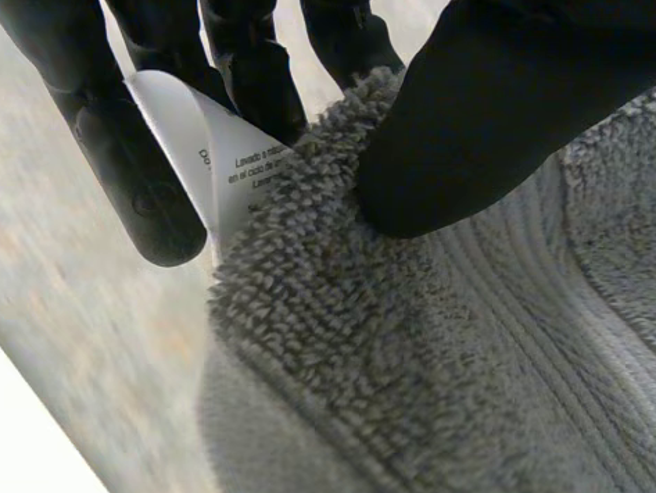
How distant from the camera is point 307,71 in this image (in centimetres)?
69.0

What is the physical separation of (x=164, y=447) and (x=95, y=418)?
92 millimetres

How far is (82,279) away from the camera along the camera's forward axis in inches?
26.01

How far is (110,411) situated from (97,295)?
0.14 metres

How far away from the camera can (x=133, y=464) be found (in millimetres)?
656

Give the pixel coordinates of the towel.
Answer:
[468,393]

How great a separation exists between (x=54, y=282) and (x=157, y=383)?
6.98 inches

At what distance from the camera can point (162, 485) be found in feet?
2.15

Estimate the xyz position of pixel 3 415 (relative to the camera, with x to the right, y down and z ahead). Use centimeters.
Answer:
(-35.2, 18.4, 57.5)

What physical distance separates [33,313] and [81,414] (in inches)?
5.40

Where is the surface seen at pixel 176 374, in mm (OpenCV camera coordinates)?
(-187, 158, 664)

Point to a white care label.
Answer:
(211, 156)

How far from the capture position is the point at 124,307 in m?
0.66

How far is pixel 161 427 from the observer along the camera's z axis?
660mm

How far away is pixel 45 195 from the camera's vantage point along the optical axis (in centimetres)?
66.1

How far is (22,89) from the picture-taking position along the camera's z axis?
66.3 cm
